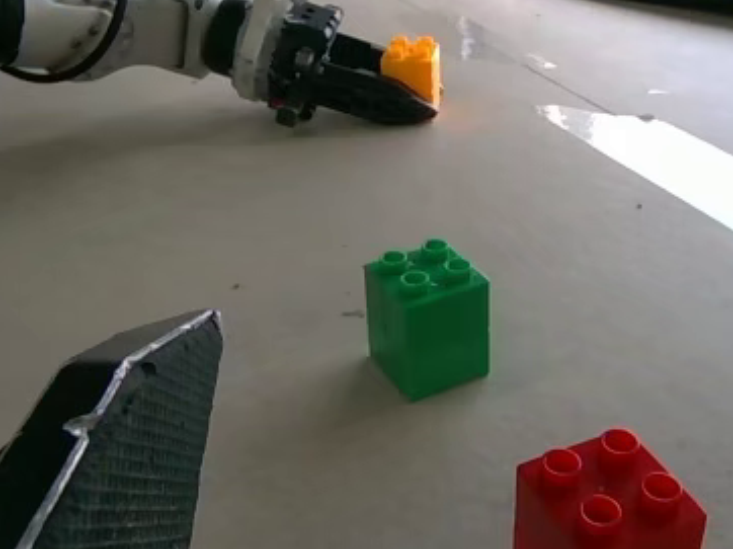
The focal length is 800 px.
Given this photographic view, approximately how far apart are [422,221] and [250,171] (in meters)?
0.114

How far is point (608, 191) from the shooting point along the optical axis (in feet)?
1.269

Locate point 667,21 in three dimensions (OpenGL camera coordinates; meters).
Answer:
(0.262, 0.222, -0.672)

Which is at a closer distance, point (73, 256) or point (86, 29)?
point (73, 256)

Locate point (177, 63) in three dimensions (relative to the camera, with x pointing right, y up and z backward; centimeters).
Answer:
(-11.4, 12.8, -48.6)

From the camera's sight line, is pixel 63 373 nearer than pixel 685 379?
Yes

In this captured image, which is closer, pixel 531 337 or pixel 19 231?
pixel 531 337

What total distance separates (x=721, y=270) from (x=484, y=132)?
0.184 m

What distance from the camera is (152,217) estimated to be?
0.394 meters

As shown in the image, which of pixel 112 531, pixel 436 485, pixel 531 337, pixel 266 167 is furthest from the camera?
pixel 266 167

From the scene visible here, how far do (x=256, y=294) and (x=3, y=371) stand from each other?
96mm

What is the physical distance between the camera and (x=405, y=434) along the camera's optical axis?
0.254m

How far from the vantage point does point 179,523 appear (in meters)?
0.089

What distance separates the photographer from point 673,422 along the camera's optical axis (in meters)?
0.247

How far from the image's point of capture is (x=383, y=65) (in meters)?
0.480

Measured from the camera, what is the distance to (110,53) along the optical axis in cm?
46.4

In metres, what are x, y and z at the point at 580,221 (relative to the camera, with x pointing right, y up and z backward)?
(0.098, 0.025, -0.361)

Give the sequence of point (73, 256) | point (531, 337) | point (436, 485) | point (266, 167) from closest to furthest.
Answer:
point (436, 485)
point (531, 337)
point (73, 256)
point (266, 167)

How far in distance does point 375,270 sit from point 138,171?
0.734ft

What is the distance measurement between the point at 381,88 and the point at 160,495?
0.412m

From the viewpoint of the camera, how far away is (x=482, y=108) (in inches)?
19.65

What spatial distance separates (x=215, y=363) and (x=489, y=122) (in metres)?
0.400

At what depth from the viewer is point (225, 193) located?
16.21 inches
